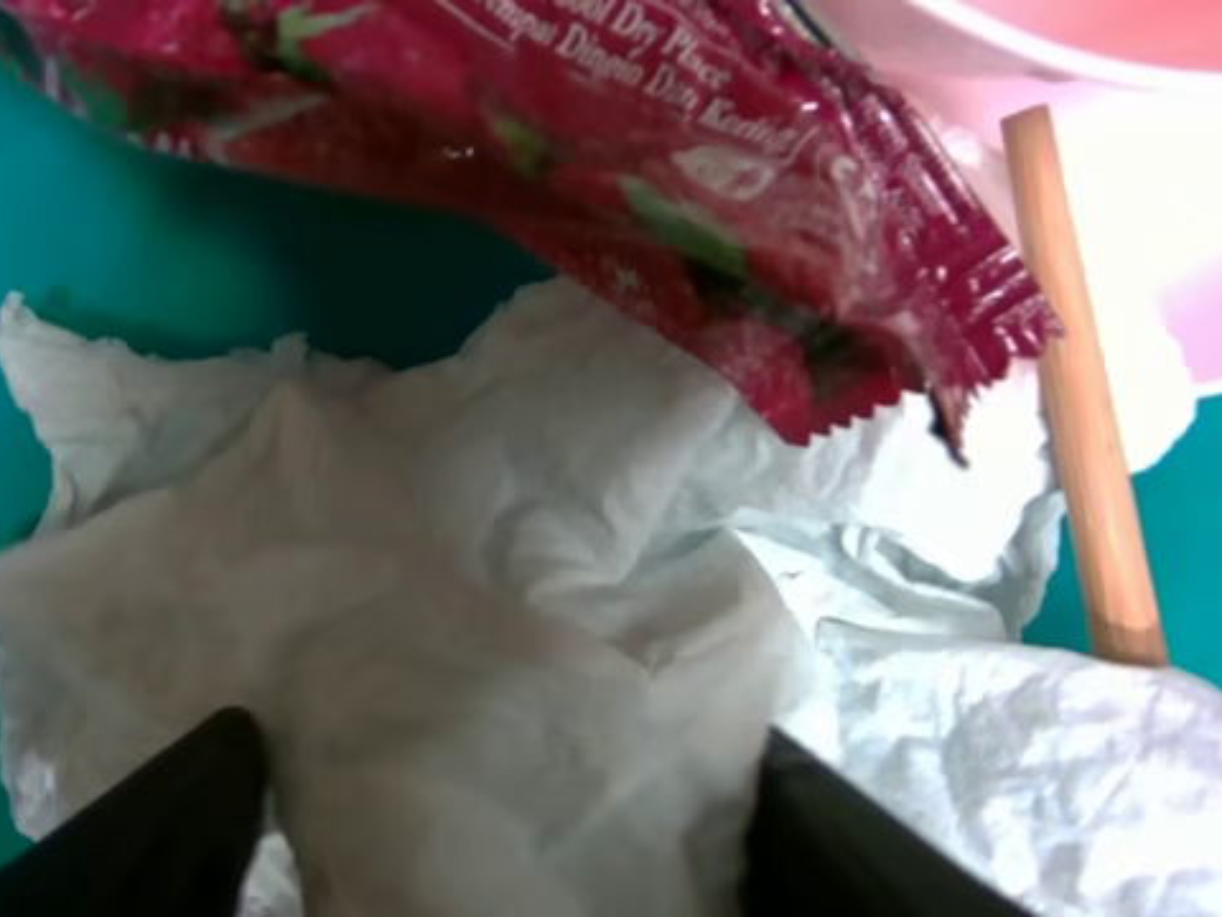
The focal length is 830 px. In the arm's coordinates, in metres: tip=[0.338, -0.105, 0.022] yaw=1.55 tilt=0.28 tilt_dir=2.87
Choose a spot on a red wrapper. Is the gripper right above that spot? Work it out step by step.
Red wrapper: at (846, 291)
Spot straight below the gripper: (489, 754)
Error right in the picture ≈ 0.026 m
Error up in the picture ≈ 0.052 m
Picture right, in the arm's axes = (cos(yaw), sin(yaw)) = (cos(1.55), sin(1.55)) = (0.021, 1.000)
Picture up, in the arm's axes = (-sin(yaw), cos(yaw)) = (-1.000, 0.021)
Move = error right * picture right + error up * picture up = 0.026 * (0.021, 1.000) + 0.052 * (-1.000, 0.021) = (-0.051, 0.027) m
Goal = tip + move = (0.338, -0.105) + (-0.051, 0.027) = (0.287, -0.078) m
Distance to move = sqrt((-0.051)^2 + 0.027^2) = 0.058 m
Lined up (within 0.02 m)? 0.058 >= 0.02, so no
